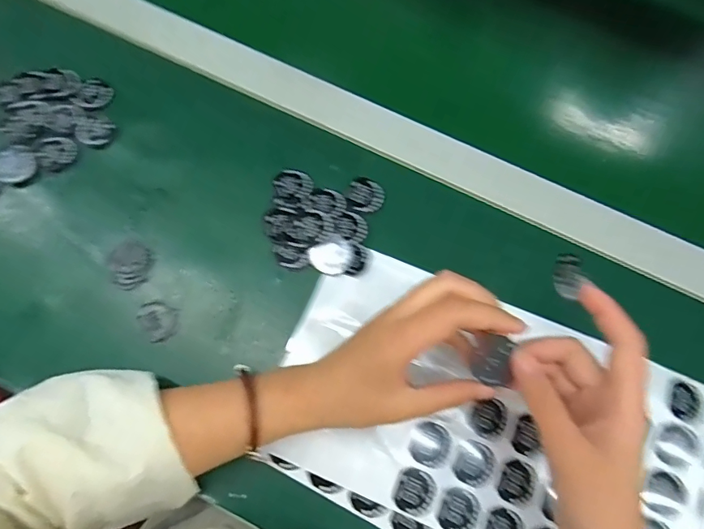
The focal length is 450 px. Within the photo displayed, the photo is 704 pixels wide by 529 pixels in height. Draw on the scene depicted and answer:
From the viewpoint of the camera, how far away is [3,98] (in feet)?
1.297

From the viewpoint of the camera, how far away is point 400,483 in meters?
0.324

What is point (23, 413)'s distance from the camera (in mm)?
273

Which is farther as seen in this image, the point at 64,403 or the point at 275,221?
the point at 275,221

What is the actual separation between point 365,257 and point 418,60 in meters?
0.563

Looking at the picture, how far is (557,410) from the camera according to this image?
254 millimetres

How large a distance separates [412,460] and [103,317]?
0.254 metres

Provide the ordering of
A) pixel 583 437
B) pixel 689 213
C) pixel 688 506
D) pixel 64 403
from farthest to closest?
pixel 689 213
pixel 688 506
pixel 64 403
pixel 583 437

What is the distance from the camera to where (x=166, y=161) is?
1.277 ft

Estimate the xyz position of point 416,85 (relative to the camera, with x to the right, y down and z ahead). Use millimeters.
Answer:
(116, -323, 819)

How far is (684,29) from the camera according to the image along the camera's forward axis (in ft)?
4.570

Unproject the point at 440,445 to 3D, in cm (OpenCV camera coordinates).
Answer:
(6.5, 13.2, 33.0)

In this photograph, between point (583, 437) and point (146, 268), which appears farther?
point (146, 268)

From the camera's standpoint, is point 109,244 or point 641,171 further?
point 641,171

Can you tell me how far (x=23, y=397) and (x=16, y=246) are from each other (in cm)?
15.9

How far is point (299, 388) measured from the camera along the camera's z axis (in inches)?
11.16

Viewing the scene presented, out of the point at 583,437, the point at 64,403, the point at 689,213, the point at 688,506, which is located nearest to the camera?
the point at 583,437

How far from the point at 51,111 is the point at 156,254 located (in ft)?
0.533

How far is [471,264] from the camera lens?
0.471m

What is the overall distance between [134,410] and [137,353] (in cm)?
6.6

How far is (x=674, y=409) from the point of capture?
1.090ft

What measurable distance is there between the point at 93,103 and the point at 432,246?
0.346 metres

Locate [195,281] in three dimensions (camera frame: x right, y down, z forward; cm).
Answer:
(-12.4, 1.3, 35.9)
